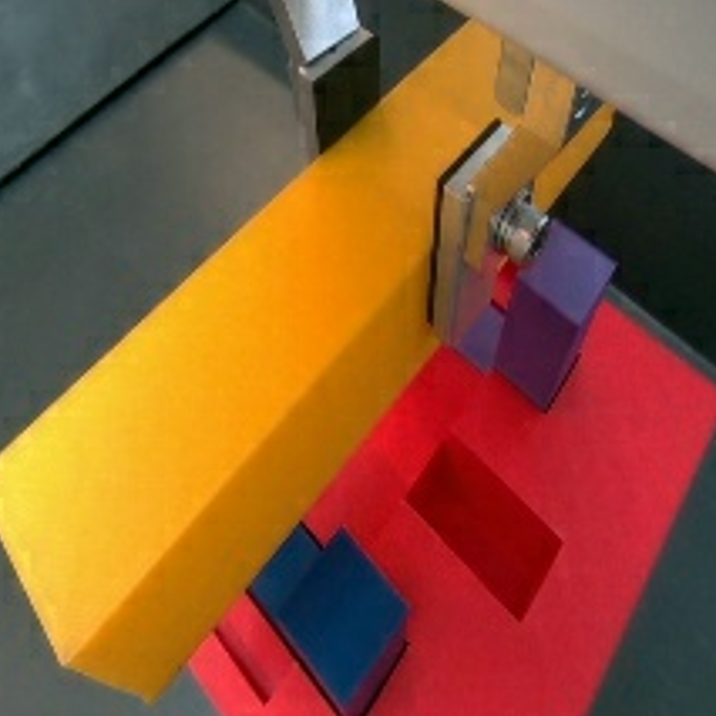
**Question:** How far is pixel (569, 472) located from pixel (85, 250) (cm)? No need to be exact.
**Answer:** approximately 33 cm

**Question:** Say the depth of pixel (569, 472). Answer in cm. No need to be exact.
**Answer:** approximately 23 cm

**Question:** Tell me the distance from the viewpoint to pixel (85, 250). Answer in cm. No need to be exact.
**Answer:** approximately 37 cm

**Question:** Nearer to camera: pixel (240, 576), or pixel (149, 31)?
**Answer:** pixel (240, 576)

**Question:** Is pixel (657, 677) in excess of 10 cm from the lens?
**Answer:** yes

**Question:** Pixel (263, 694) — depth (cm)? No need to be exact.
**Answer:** approximately 21 cm

